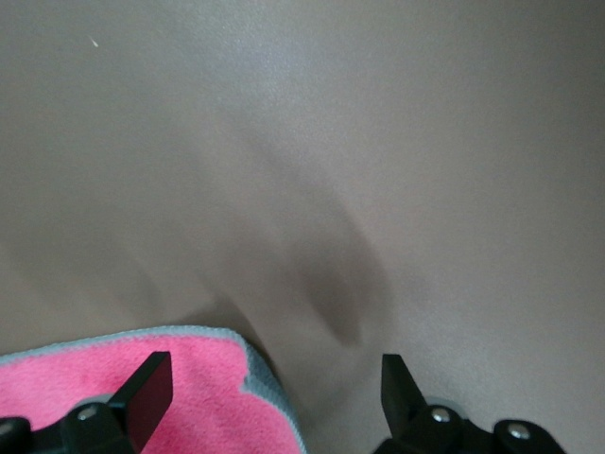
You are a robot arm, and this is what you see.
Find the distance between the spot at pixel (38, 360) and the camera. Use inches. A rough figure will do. About 7 in.
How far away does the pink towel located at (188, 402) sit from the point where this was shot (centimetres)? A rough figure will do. Looks like 17 cm.
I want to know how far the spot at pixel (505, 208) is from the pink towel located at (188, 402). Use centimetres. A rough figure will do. Around 17 cm, point to point.
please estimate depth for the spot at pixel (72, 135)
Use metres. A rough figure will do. Maybe 0.16 m.
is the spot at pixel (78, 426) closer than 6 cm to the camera no
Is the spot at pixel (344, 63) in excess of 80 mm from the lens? yes
